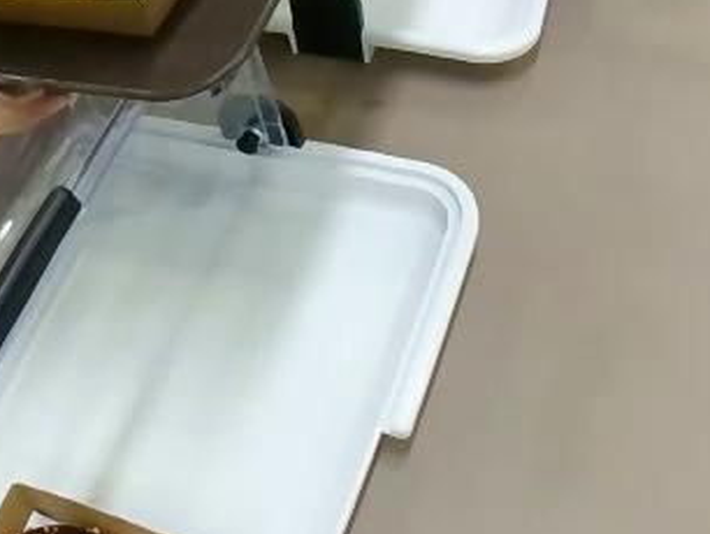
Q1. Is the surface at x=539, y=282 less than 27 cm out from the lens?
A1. No

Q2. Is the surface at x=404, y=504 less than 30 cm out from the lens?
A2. No

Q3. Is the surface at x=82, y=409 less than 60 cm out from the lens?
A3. Yes

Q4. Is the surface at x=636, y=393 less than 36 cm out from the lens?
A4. No

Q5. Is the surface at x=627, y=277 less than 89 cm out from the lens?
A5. Yes

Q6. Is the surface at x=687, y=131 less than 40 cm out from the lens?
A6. No

